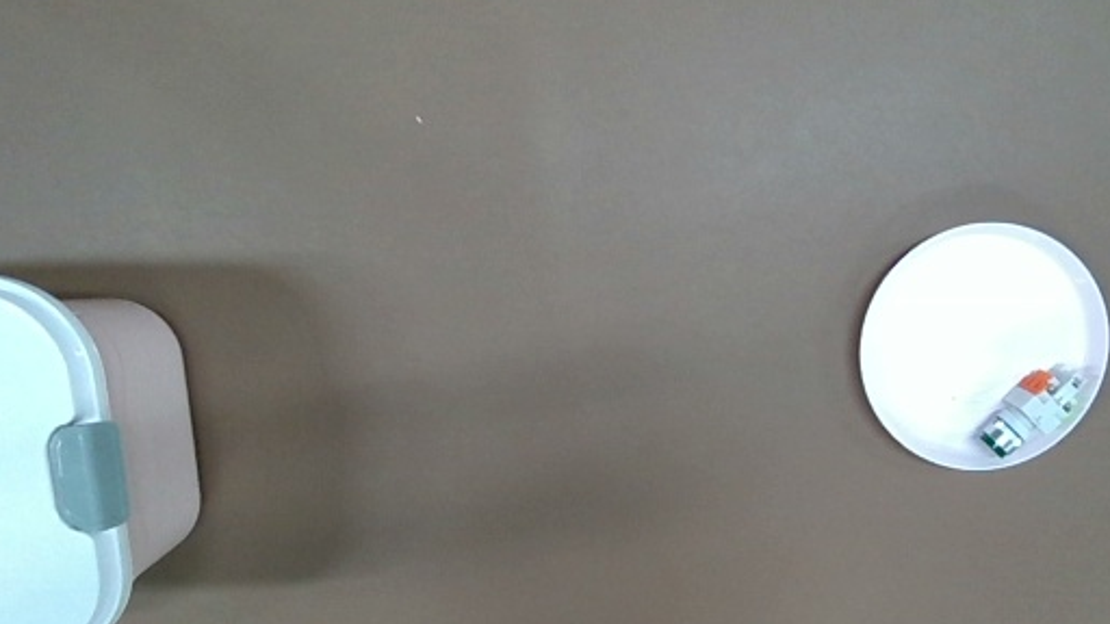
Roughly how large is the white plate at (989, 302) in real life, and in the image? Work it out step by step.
Real size ≈ 18.4 cm
Edge pixels: (861, 346), (1108, 346)
Size in pixels = 1108 − 861 = 247 px
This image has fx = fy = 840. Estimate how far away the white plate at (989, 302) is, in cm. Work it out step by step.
Depth = focal length × real size ÷ size in pixels = 840 × 18.4 ÷ 247 = 62.6 cm
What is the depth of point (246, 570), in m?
0.668
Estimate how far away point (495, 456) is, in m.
0.650
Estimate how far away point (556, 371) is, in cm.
63.8
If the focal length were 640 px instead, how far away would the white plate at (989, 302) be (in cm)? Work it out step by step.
Depth = focal length × real size ÷ size in pixels = 640 × 18.4 ÷ 247 = 47.7 cm
